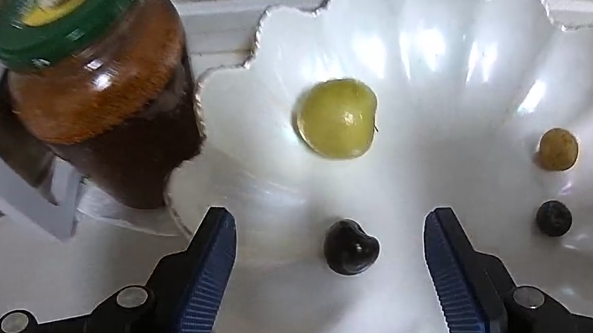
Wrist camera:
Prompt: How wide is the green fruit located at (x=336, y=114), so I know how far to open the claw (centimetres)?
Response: I'd put it at 4.5 centimetres.

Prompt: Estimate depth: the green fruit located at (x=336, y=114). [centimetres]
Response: Its depth is about 23.2 centimetres.

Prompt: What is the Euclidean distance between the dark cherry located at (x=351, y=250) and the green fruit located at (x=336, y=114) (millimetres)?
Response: It comes to 74 millimetres.

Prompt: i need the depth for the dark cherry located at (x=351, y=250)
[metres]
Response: It's roughly 0.204 metres from the lens.

